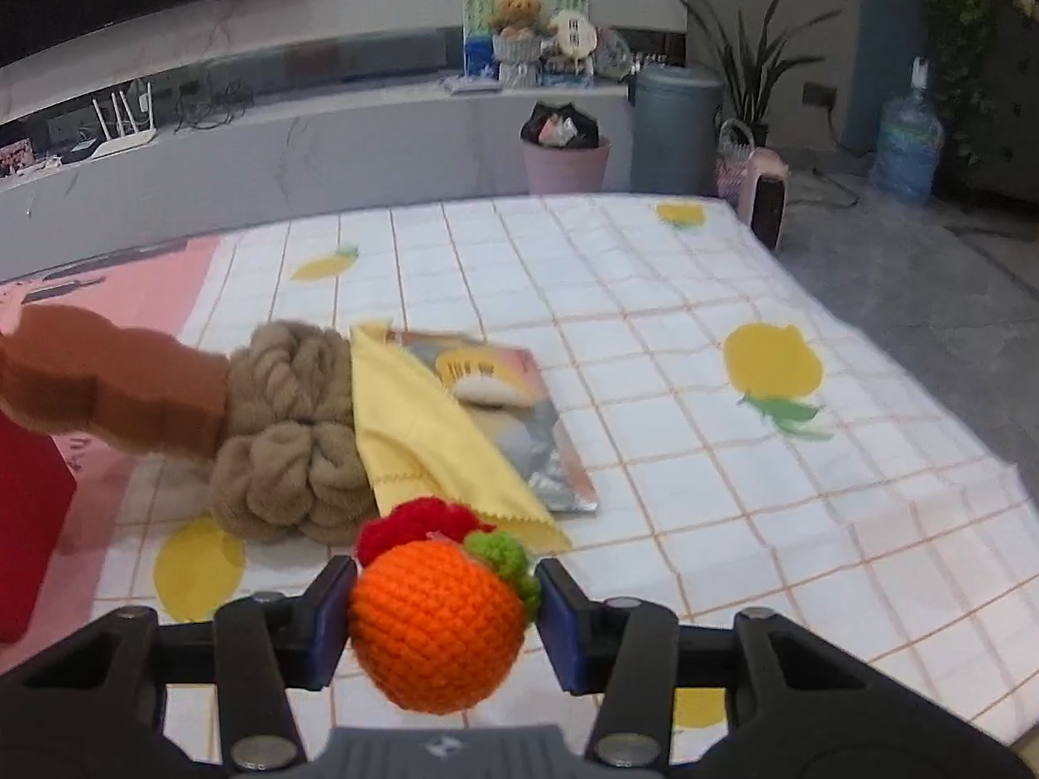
Suppose a leash fixed at the camera lets a toy go as far as the silver packet @ column 515, row 415 at most. Could the toy get to the orange crocheted ball?
Yes.
Tap the silver packet @ column 515, row 415 on its side farthest from the brown sponge. Does it scoot left or right as the camera sees it?
Left.
If you moved straight from the lens to each object at the same pace, which trip, to the silver packet @ column 515, row 415 or the orange crocheted ball, would be quicker?
The orange crocheted ball.
Counting pixel columns from the left edge, does the silver packet @ column 515, row 415 sit in a lower-numbered column than the brown sponge?
No.
If y grows downward from the top of the photo, does the brown sponge have a smaller y than the orange crocheted ball?
Yes.
